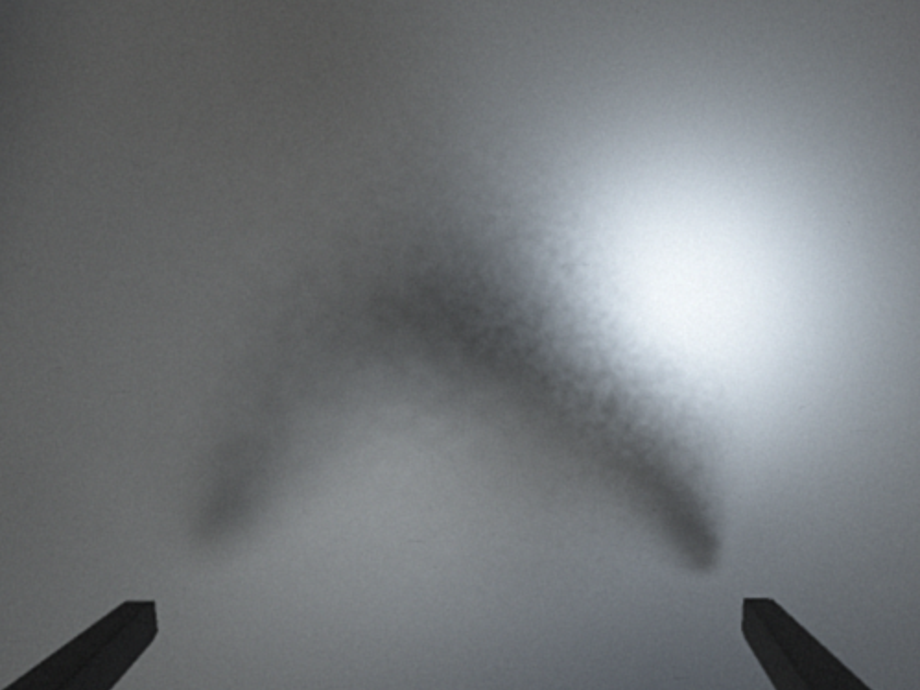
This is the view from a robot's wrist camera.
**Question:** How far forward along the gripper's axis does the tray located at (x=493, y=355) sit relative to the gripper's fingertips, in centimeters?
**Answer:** I'd say 1.3 centimeters.

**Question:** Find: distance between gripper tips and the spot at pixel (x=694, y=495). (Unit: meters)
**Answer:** It measures 0.050 meters.

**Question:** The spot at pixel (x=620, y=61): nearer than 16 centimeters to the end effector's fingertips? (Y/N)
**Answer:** Y

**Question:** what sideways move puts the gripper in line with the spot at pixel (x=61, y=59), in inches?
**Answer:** Roughly 2.5 inches to the left.

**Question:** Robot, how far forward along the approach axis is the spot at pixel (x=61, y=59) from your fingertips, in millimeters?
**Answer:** Approximately 10 millimeters.

